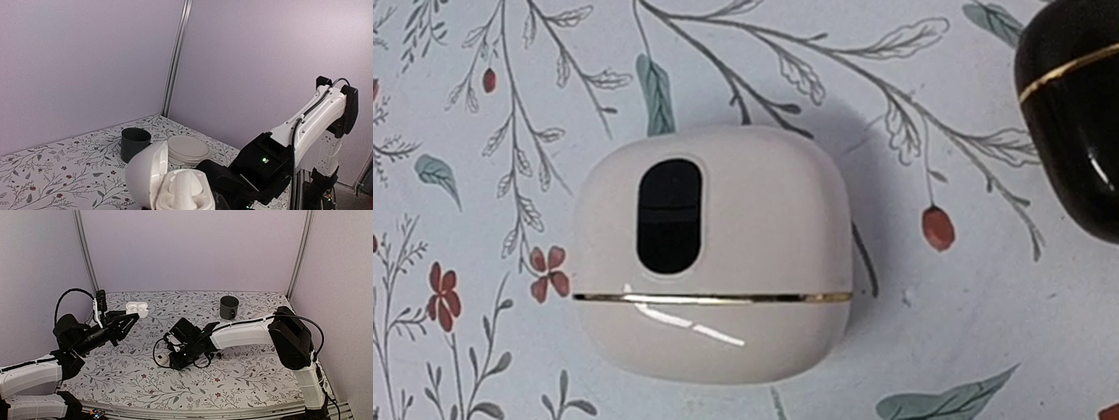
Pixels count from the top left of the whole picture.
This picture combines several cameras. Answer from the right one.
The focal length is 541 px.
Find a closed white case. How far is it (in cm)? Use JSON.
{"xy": [712, 255], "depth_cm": 8.2}
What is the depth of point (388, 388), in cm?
14.1
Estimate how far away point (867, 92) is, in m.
0.102
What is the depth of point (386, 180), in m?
0.146
